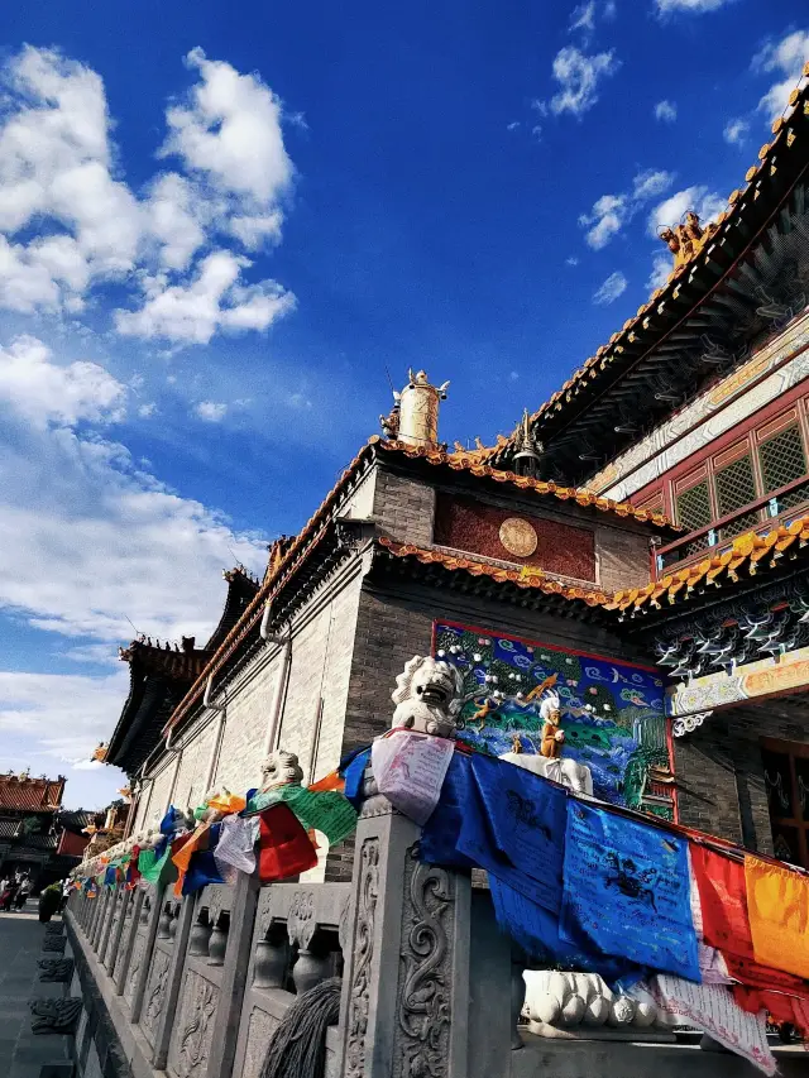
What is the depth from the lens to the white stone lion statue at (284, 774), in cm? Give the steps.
Edge pixels: (261, 772), (303, 772)
True size across the line of sight ≈ 28.7 cm
Size in the image = 303 − 261 = 42 px
Focal length ≈ 760 px
Depth = focal length × true size ÷ size in the image = 760 × 28.7 ÷ 42 = 519.3 cm
